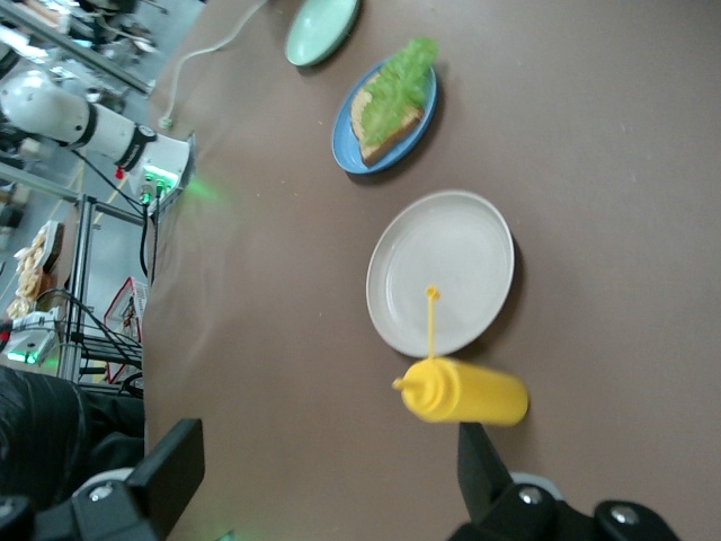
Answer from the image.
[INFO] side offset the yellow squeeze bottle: right: 6.8 cm
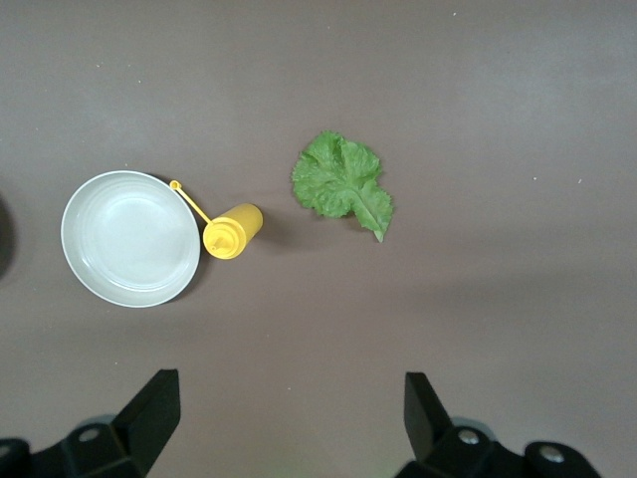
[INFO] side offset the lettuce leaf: right: 3.6 cm
